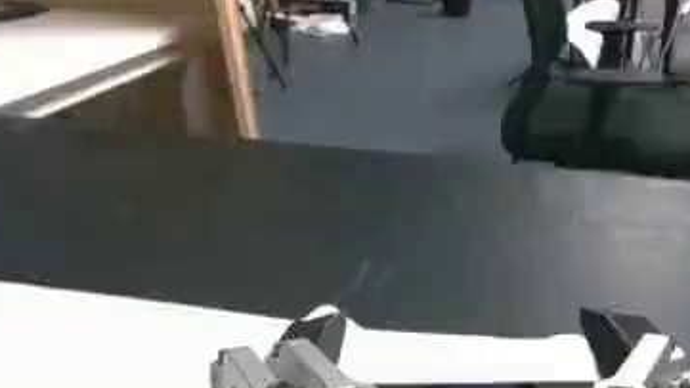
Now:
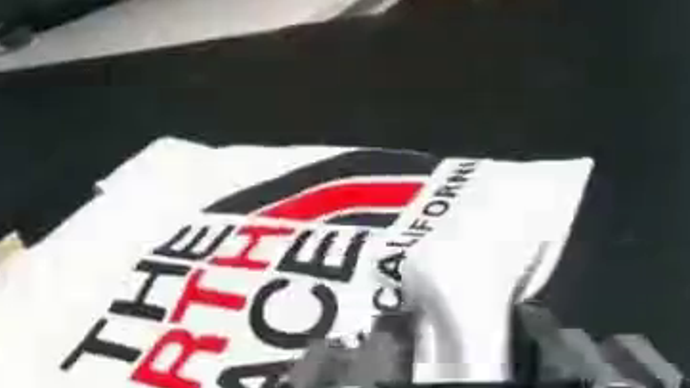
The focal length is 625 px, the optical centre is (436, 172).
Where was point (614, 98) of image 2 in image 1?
[143, 238]
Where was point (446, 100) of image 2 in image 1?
[24, 216]
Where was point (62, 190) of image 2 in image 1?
out of view
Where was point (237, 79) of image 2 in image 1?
out of view
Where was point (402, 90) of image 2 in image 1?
out of view
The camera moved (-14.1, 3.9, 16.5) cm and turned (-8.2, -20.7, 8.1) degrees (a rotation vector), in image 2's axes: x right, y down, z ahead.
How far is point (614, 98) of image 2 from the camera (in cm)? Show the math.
Match in image 1: (143, 238)
Lens distortion: small
Without the rotation = (143, 238) rotated by (8.2, 20.7, -8.1) degrees = (393, 167)
Shift in x = 393 − 614 = -221 px
Pixels from centre = 393 − 436 = -43 px
Depth = (focal length × move right − pixels from centre × move ahead) / shift = (625 × (-14.1) − (-43) × 16.5) / (-221) = (-8812.5 − (-709.5)) / (-221) = -8103 / (-221) = 36.7 cm
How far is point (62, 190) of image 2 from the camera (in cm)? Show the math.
Match in image 1: out of view, so can't triangulate
Estimated depth ≈ 49.7 cm
